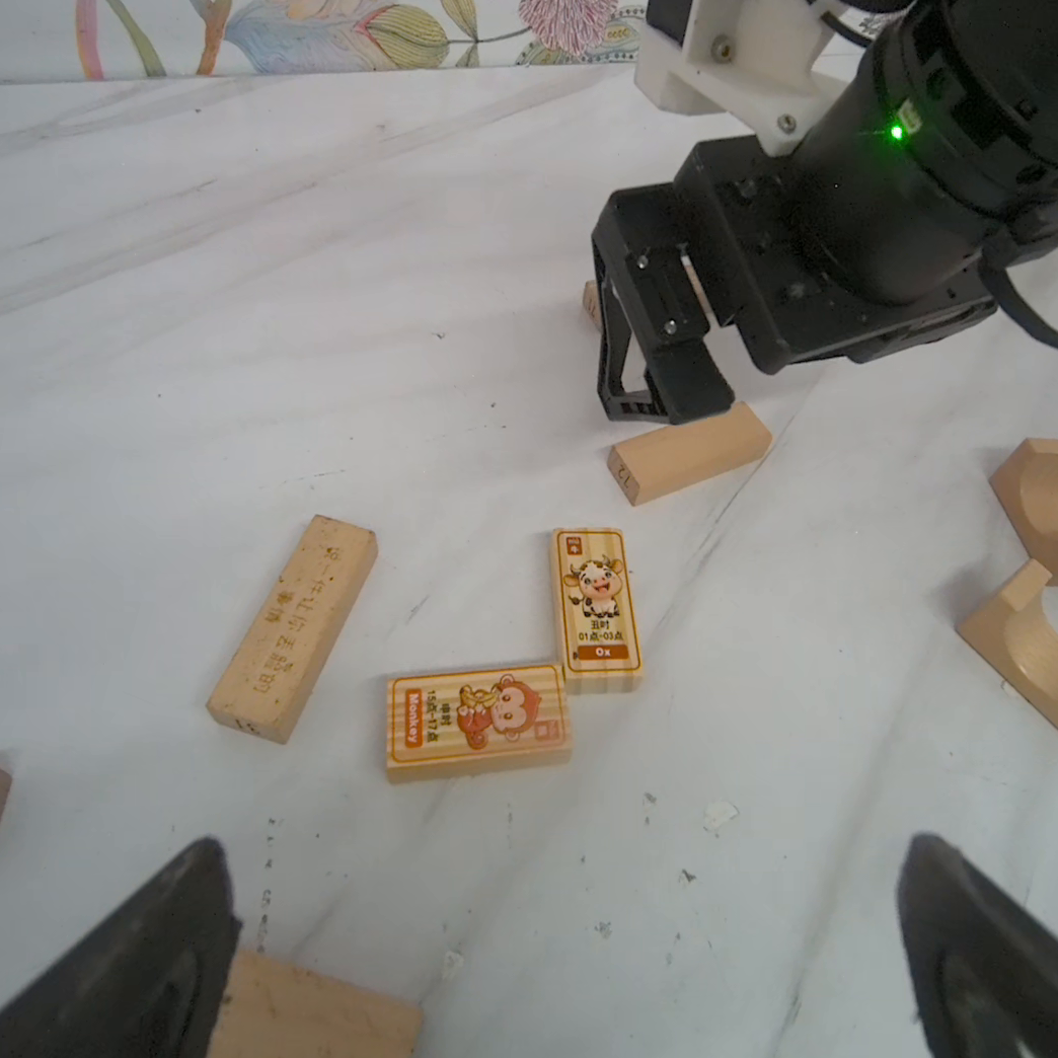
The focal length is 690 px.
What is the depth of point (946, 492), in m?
0.336
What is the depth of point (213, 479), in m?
0.284
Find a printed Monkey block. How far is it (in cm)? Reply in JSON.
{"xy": [466, 720], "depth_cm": 22.6}
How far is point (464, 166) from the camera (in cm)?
45.3
